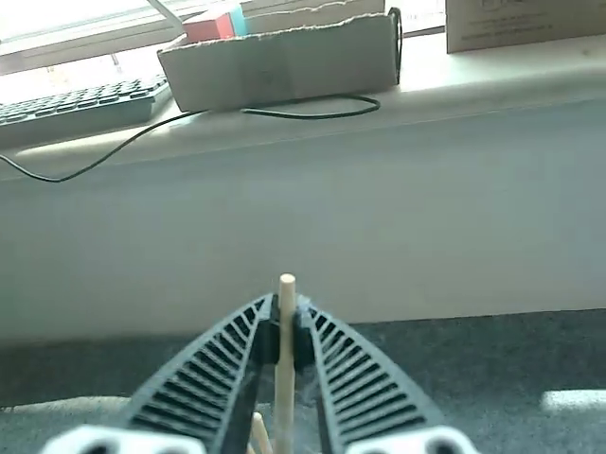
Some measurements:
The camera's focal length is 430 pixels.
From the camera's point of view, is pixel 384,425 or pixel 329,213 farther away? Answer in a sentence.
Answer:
Comparing how far pixel 329,213 and pixel 384,425 are from the camera, the farther is pixel 329,213.
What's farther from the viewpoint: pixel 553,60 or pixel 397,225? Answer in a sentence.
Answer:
Between pixel 553,60 and pixel 397,225, the more distant from the lens is pixel 397,225.
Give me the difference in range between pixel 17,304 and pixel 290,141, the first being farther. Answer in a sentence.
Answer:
The depth gap between pixel 290,141 and the farther pixel 17,304 is 176 millimetres.
